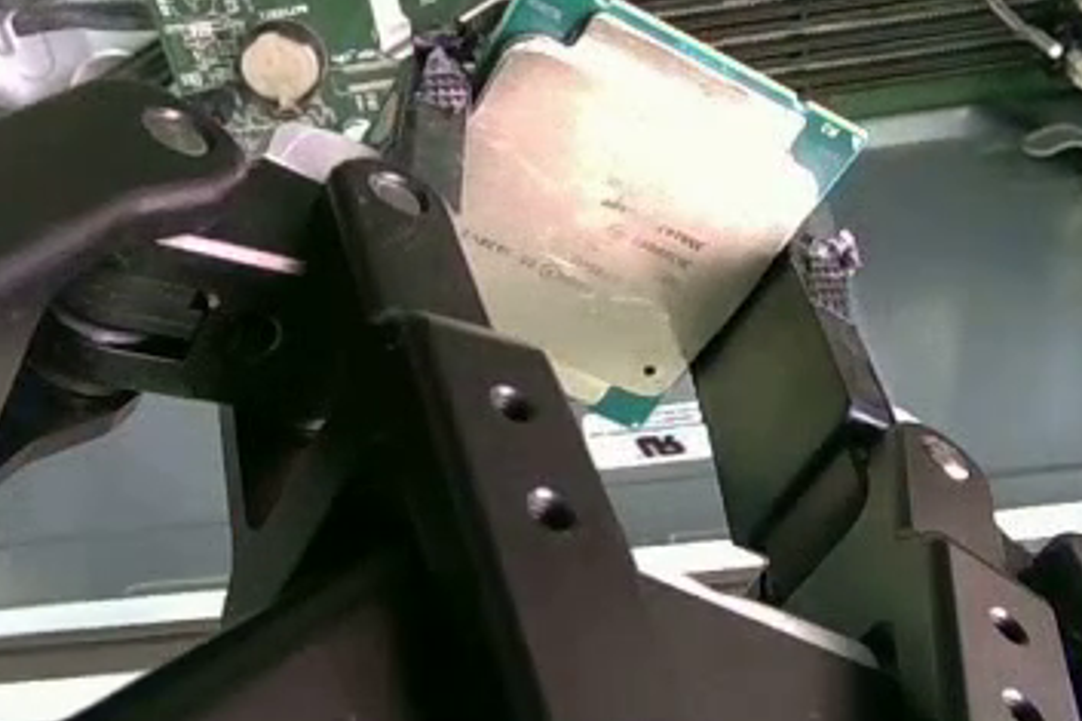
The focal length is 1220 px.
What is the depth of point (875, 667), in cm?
9.5
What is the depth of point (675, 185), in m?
0.145
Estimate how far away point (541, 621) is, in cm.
7.0
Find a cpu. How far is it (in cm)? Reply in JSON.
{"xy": [602, 237], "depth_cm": 14.8}
